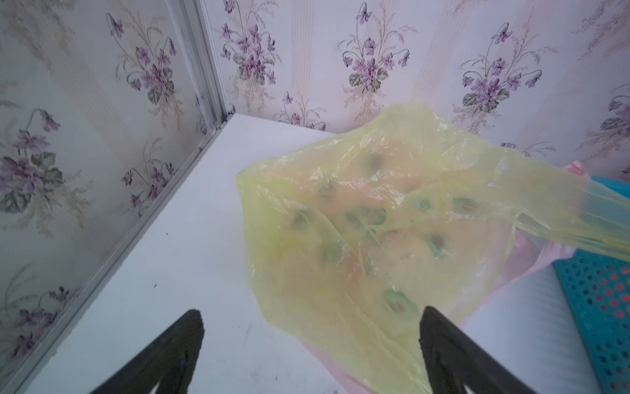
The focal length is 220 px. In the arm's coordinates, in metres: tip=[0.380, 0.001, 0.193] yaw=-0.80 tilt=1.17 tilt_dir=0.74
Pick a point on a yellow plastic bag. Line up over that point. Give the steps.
Yellow plastic bag: pixel (384, 215)
Spot straight below the gripper: (300, 361)
Error right in the image ≈ 0.123 m
Error up in the image ≈ 0.171 m
Image right, in the arm's axes = (cos(yaw), sin(yaw)) = (cos(-0.80), sin(-0.80)) = (0.697, -0.717)
Image up, in the arm's axes = (-sin(yaw), cos(yaw)) = (0.717, 0.697)
Move = error right × image right + error up × image up = 0.123 × (0.697, -0.717) + 0.171 × (0.717, 0.697) = (0.208, 0.031) m
New position = tip + move = (0.380, 0.001) + (0.208, 0.031) = (0.588, 0.032) m
Distance to move = √(0.208² + 0.031²) = 0.210 m
Lined up before the move (within 0.02 m)? 0.210 ≥ 0.02, so no
